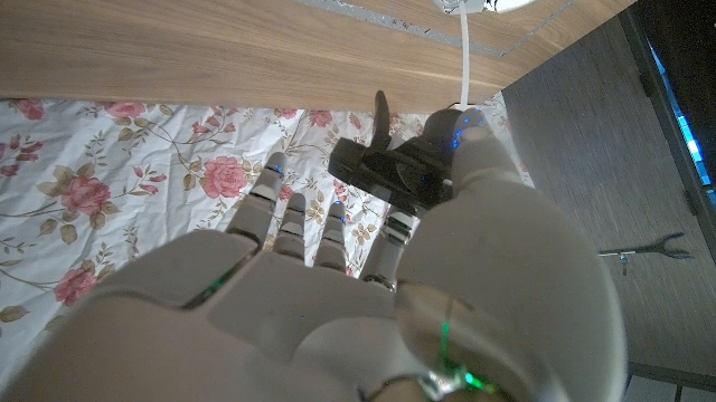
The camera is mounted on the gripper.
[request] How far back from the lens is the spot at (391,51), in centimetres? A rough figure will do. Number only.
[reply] 50
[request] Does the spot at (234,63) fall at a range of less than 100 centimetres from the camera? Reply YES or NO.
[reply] YES
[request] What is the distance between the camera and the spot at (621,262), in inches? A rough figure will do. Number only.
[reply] 61
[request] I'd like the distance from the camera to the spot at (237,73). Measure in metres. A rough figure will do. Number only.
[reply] 0.44
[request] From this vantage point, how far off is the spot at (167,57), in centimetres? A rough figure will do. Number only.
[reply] 37
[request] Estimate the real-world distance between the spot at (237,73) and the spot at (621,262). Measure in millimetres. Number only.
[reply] 2198
